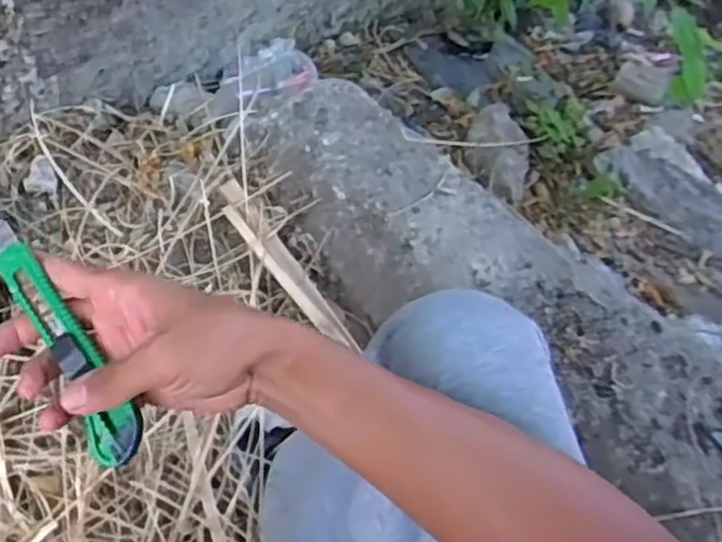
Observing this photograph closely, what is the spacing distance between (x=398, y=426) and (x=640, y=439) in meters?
0.540

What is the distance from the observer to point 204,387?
0.391 meters

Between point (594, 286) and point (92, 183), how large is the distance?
0.631m

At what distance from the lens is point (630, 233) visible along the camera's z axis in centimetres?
132.4

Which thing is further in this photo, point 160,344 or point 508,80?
point 508,80

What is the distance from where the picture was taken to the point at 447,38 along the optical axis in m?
1.529

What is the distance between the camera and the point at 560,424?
51.1 centimetres

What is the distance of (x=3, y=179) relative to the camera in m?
0.861

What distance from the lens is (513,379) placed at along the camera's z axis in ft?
1.613

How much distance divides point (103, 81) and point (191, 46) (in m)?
0.167

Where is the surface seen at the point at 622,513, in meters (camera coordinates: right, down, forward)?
(0.132, 0.123, 0.449)

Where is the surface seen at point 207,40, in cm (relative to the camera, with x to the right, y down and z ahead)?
(-24.0, -35.7, 109.5)

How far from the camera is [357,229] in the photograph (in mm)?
957

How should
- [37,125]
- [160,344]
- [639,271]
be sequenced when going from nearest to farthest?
[160,344] < [37,125] < [639,271]

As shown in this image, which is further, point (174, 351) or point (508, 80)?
point (508, 80)

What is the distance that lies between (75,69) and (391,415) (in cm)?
71.2

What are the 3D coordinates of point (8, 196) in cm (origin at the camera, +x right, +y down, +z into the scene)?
(-43.6, -9.0, 85.8)

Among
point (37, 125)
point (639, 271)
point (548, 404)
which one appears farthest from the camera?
point (639, 271)

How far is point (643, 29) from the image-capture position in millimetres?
2021

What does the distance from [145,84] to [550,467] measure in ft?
2.675

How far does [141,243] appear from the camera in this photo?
2.957 feet

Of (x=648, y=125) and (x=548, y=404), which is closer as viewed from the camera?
(x=548, y=404)

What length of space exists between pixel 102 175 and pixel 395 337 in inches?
22.37
